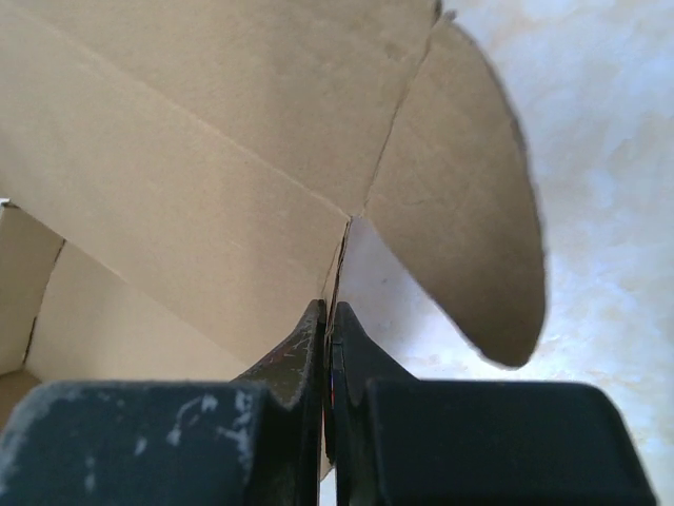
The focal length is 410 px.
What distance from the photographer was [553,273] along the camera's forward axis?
0.871 ft

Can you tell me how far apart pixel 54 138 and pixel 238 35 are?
5.35 inches

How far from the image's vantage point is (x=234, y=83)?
0.25 m

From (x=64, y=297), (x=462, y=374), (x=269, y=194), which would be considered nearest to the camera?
(x=269, y=194)

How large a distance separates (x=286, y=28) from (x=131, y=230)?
156 millimetres

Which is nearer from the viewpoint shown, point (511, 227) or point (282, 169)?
point (282, 169)

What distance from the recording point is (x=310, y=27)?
0.813 ft

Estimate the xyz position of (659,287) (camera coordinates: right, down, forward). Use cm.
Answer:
(19.9, 1.9, 25.1)

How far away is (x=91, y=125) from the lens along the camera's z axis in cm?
25.8

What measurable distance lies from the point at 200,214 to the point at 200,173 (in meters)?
0.03

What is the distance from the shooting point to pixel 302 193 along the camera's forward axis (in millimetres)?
230

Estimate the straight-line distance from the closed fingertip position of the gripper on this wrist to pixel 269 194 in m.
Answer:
0.11

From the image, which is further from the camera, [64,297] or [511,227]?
[64,297]

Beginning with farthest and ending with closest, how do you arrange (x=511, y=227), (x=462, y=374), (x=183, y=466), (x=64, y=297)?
(x=64, y=297) > (x=462, y=374) > (x=511, y=227) > (x=183, y=466)

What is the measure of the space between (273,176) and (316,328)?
0.468 ft

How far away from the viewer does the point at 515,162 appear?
10.23 inches

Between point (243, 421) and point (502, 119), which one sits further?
point (502, 119)

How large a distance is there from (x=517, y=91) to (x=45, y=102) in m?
0.30

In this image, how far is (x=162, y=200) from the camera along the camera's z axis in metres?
0.25

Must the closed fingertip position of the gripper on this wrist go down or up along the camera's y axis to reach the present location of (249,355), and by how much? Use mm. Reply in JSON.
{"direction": "down", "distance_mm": 37}

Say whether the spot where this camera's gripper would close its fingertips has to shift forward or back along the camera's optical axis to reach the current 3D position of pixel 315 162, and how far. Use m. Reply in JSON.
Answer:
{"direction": "forward", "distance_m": 0.088}

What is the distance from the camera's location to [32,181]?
0.880 feet

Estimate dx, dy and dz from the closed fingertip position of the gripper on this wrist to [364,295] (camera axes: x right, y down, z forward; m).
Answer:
(0.024, 0.009, 0.152)

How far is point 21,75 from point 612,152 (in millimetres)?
375

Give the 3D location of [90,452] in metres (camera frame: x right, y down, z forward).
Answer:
(-0.018, 0.014, 0.030)

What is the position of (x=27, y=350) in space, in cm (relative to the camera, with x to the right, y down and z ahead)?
(-27.7, 8.4, 36.5)

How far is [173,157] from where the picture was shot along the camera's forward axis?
0.817ft
